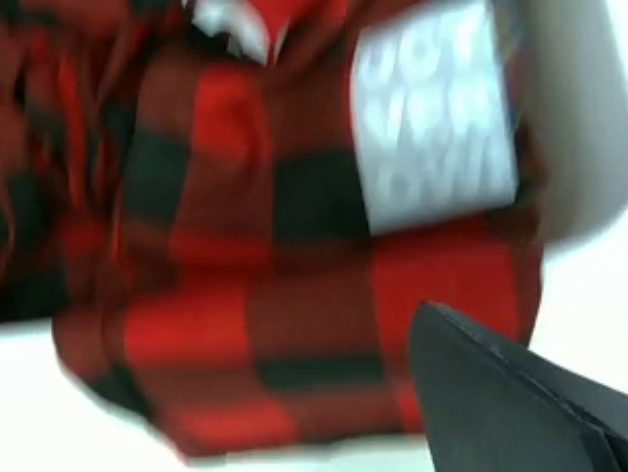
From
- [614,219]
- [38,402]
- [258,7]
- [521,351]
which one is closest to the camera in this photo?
[521,351]

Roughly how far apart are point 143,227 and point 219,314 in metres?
0.070

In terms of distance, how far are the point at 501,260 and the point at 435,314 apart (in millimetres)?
104

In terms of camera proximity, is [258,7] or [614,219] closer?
[614,219]

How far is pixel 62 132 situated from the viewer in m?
0.300

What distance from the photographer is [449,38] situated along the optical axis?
0.906 ft

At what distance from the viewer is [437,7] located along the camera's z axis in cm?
27.7

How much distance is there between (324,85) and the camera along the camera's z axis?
297 millimetres

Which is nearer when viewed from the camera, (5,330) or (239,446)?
(5,330)

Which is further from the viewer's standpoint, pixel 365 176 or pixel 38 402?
pixel 38 402

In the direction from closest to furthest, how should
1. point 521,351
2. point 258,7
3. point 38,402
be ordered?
1. point 521,351
2. point 258,7
3. point 38,402

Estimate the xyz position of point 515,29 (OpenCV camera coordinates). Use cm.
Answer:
(6.7, -6.9, 28.2)

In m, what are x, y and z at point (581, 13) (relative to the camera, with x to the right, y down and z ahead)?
(0.089, -0.075, 0.285)

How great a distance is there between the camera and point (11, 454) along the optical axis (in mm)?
422

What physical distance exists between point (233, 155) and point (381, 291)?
0.298 ft

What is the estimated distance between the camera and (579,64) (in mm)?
292

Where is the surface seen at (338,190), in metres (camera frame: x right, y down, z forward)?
(0.008, -0.017, 0.299)

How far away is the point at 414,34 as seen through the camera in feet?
0.917

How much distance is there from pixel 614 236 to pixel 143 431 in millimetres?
268

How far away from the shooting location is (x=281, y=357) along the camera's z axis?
0.252 meters

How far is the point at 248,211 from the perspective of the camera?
0.303m

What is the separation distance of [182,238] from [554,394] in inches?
8.47

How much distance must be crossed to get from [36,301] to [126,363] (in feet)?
0.225
